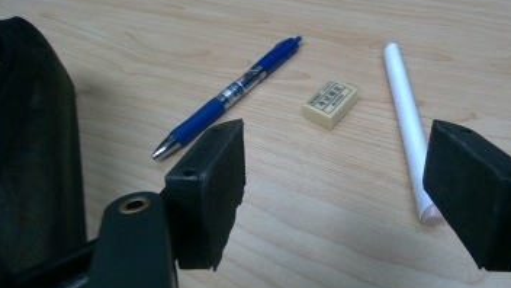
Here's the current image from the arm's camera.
**Which direction, right or left from the camera's perspective, does the blue pen at column 183, row 133 travel if someone pushes it directly away from the white pen at column 414, row 141?**
left

**If the arm is centered on the white pen at column 414, row 141 and needs to be centered on the blue pen at column 183, row 133, does it move right or left in the camera view?**
left

